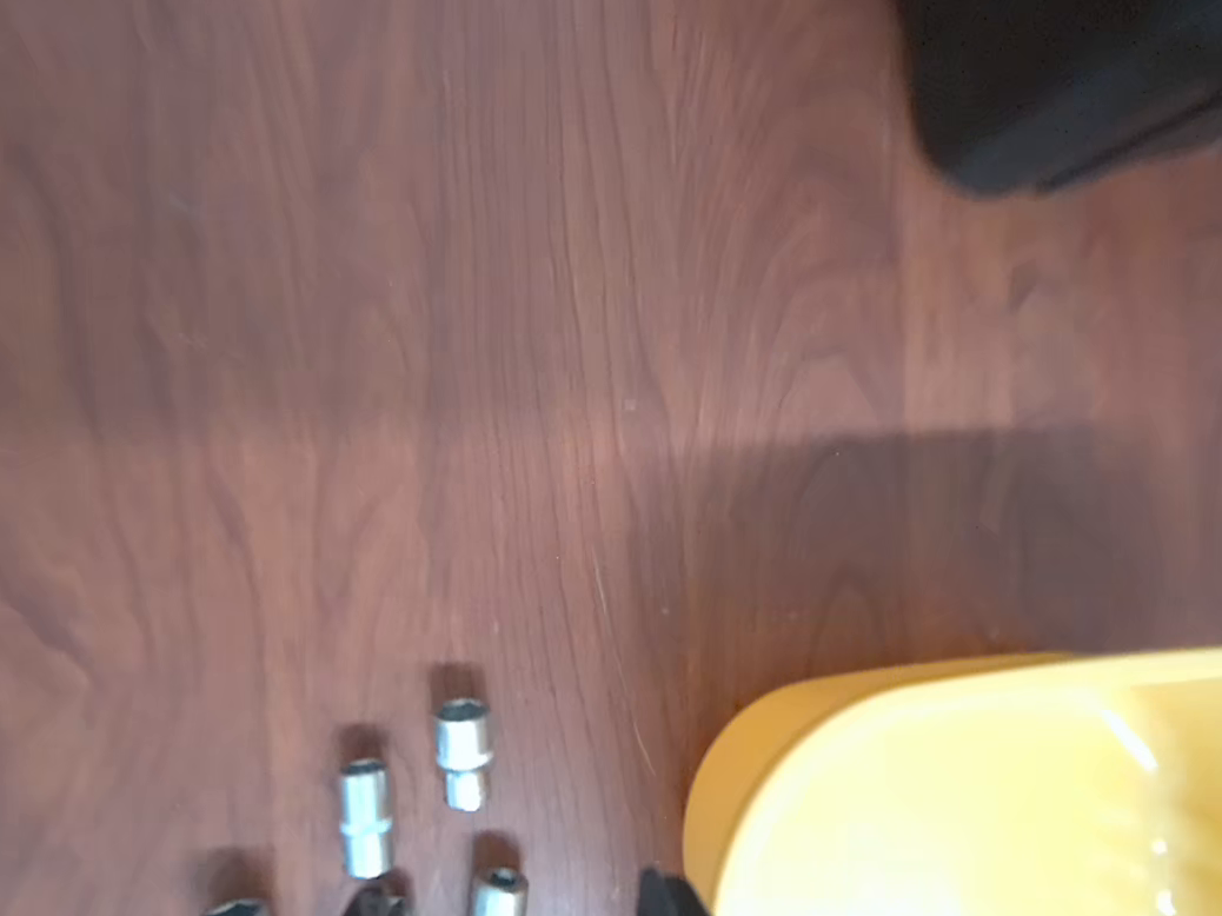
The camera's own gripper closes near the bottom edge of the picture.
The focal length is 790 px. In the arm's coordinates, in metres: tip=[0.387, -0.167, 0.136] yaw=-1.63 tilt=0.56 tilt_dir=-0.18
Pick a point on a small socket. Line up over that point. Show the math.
Small socket: pixel (464, 718)
Where the gripper would land: (500, 678)
Error right in the picture ≈ -0.010 m
Error up in the picture ≈ -0.008 m
Picture right, in the arm's axes = (cos(yaw), sin(yaw)) = (cos(-1.63), sin(-1.63)) = (-0.059, -0.998)
Picture up, in the arm's axes = (-sin(yaw), cos(yaw)) = (0.998, -0.059)
Move = error right * picture right + error up * picture up = -0.010 * (-0.059, -0.998) + (-0.008) * (0.998, -0.059) = (-0.007, 0.010) m
Goal = tip + move = (0.387, -0.167) + (-0.007, 0.010) = (0.380, -0.157) m
Distance to move = sqrt((-0.007)^2 + 0.010^2) = 0.012 m
Already lined up (within 0.02 m)? 0.012 < 0.02, so yes
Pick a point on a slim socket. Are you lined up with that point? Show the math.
Slim socket: pixel (503, 895)
Where the gripper would land: (500, 678)
Error right in the picture ≈ 0.001 m
Error up in the picture ≈ -0.050 m
Picture right, in the arm's axes = (cos(yaw), sin(yaw)) = (cos(-1.63), sin(-1.63)) = (-0.059, -0.998)
Picture up, in the arm's axes = (-sin(yaw), cos(yaw)) = (0.998, -0.059)
Move = error right * picture right + error up * picture up = 0.001 * (-0.059, -0.998) + (-0.050) * (0.998, -0.059) = (-0.050, 0.002) m
Goal = tip + move = (0.387, -0.167) + (-0.050, 0.002) = (0.337, -0.165) m
Distance to move = sqrt((-0.050)^2 + 0.002^2) = 0.050 m
Lined up (within 0.02 m)? 0.050 >= 0.02, so no
